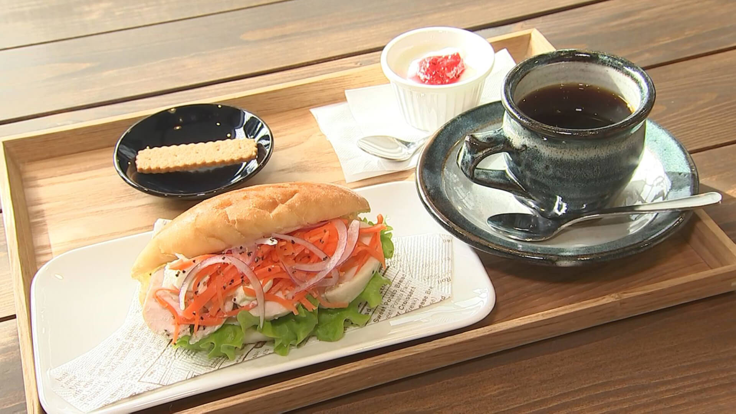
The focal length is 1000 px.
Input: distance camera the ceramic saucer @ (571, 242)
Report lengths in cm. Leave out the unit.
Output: 54.2
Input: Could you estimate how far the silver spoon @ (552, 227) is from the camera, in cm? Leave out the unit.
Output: 54.2
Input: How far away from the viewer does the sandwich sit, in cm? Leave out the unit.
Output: 52.6
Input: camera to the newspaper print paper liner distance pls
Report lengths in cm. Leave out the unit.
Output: 51.2
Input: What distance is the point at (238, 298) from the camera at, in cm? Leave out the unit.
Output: 52.2
